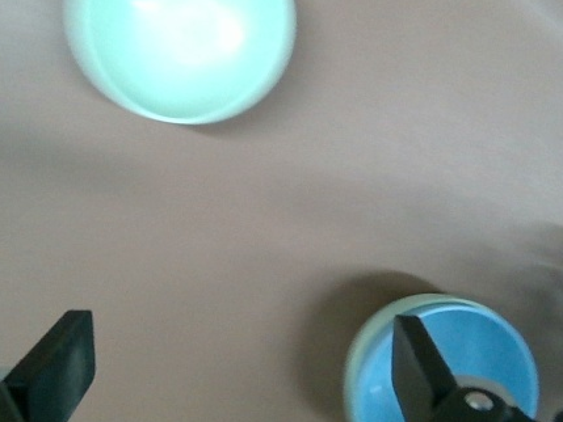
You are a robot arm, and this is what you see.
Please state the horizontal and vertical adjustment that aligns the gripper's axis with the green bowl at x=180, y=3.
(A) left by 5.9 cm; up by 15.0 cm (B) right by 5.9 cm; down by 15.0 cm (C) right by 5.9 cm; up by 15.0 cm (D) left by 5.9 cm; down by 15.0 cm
(A)

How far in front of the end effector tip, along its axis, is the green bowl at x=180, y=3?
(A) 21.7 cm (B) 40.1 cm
(A)

